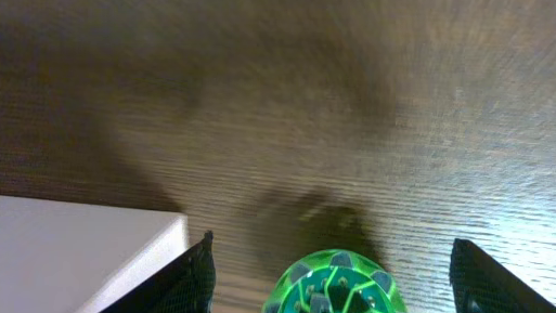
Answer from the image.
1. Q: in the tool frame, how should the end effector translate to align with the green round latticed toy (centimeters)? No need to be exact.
The move is 0 cm right and 2 cm down.
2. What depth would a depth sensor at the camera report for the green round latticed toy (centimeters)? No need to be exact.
Roughly 11 cm.
